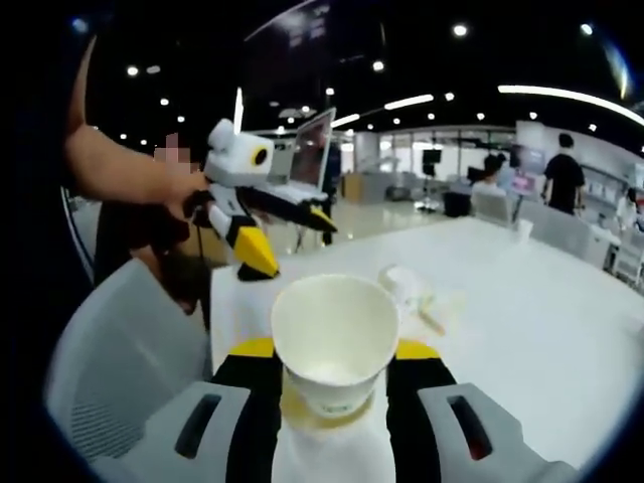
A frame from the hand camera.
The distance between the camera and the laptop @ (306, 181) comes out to 24 inches.
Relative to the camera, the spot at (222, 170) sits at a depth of 8 inches.
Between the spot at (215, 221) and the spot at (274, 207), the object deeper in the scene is the spot at (274, 207).
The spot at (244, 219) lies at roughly 7 inches from the camera.
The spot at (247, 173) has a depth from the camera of 8 inches.
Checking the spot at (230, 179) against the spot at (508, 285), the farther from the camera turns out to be the spot at (508, 285).
